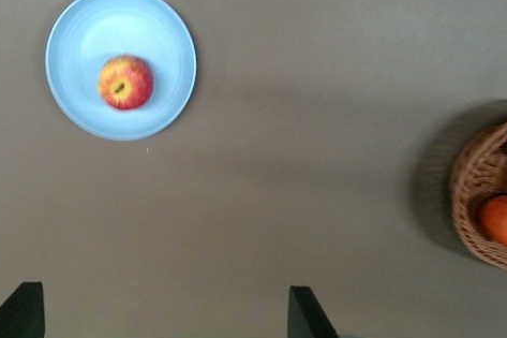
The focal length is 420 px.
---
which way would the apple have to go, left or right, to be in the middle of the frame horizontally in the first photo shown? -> Right
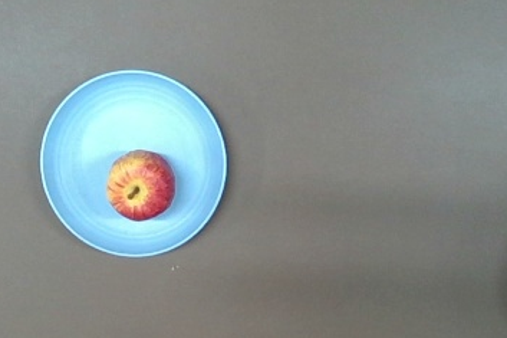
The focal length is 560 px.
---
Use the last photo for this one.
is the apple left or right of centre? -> Left
